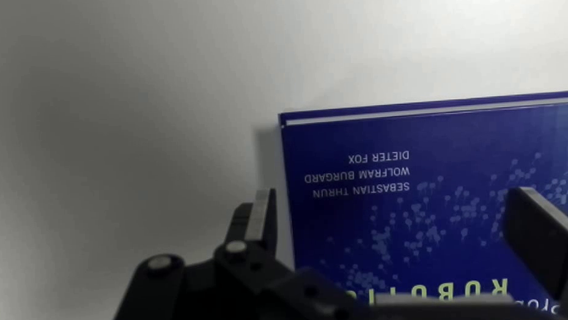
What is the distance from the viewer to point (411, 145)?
9.47 inches

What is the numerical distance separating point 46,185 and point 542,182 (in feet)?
1.049

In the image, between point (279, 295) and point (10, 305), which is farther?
point (10, 305)

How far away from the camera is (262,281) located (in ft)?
0.333

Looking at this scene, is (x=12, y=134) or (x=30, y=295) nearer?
(x=12, y=134)

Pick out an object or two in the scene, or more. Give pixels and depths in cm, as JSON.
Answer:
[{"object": "cover", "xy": [455, 180], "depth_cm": 24.5}]

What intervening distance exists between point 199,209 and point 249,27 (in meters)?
0.126

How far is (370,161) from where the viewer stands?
0.244 m

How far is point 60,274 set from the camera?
30.9 centimetres

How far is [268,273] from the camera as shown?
0.104m

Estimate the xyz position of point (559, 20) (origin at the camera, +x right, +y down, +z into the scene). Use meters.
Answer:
(0.172, -0.087, 0.250)

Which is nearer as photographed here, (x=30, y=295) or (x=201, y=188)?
(x=201, y=188)

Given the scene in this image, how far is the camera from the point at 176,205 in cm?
29.3

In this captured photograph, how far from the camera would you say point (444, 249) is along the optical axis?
0.258m

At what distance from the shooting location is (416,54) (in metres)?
0.260

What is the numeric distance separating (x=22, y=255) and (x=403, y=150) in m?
0.272

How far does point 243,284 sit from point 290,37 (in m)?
0.192

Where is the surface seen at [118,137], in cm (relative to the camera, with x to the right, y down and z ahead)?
(-10.8, -1.5, 28.2)
